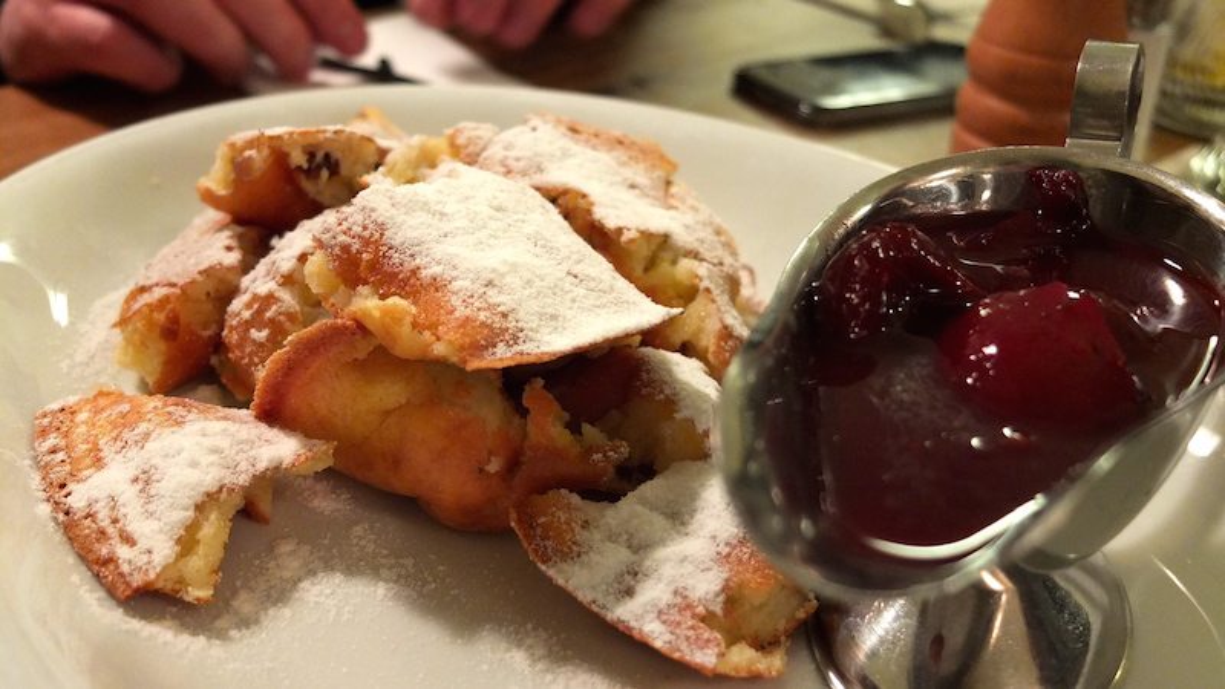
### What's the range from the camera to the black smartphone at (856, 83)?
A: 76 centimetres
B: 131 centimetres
A

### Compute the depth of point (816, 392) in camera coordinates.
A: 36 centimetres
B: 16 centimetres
A

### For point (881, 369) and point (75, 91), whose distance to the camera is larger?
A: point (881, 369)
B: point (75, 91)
B

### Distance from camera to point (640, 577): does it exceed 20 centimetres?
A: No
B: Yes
B

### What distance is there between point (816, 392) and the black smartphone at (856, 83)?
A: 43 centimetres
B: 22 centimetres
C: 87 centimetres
A

